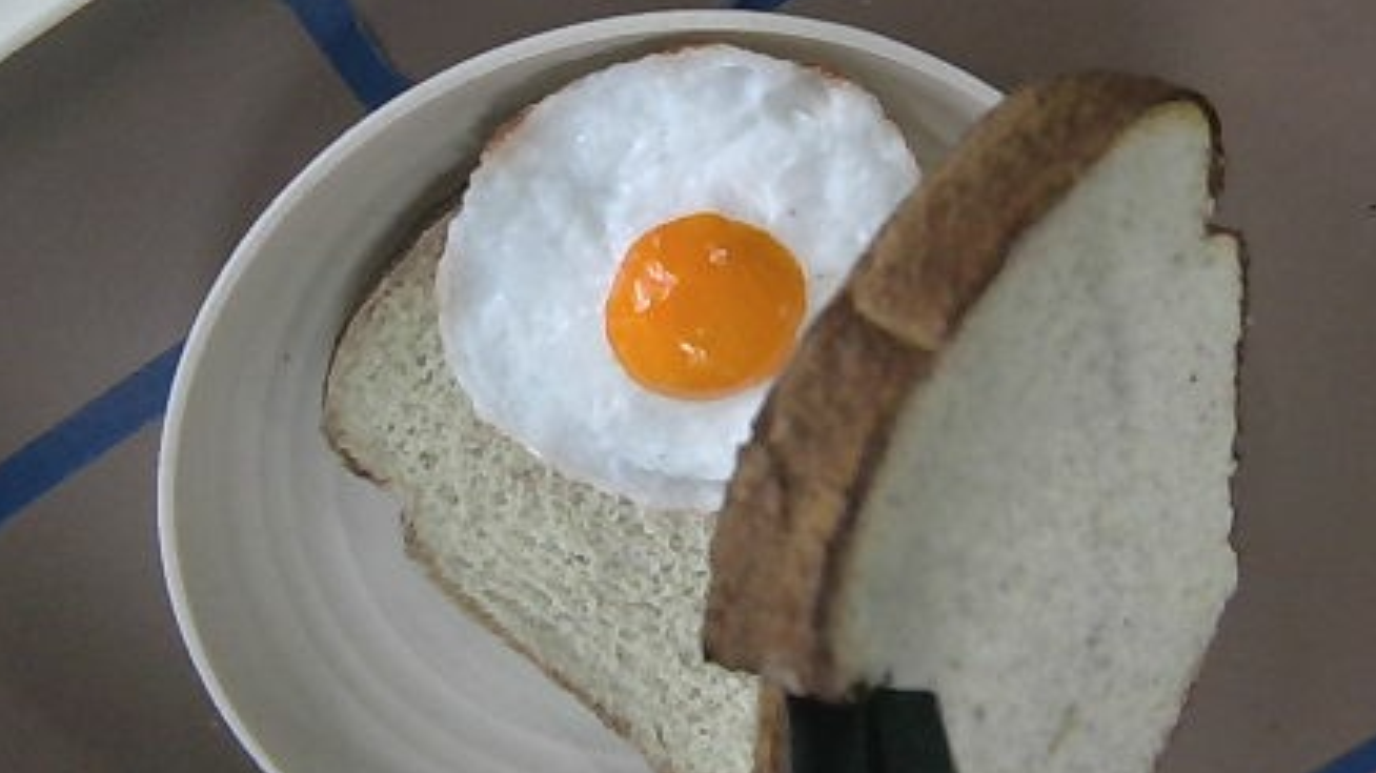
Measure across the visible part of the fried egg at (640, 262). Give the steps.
Actual span: about 8.5 cm
Opposite edges: (529, 447), (766, 56)
Span in the image = sqrt((766 - 529)^2 + (447 - 56)^2) = 457 px
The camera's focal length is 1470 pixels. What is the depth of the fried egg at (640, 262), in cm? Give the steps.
Distance from the camera = focal length * actual span / span in the image = 1470 * 8.5 / 457 = 27.3 cm
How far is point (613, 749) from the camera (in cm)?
31.3
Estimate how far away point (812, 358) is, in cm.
15.6
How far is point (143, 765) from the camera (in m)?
0.314
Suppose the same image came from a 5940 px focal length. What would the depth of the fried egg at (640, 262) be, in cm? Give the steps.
Distance from the camera = focal length * actual span / span in the image = 5940 * 8.5 / 457 = 110.5 cm
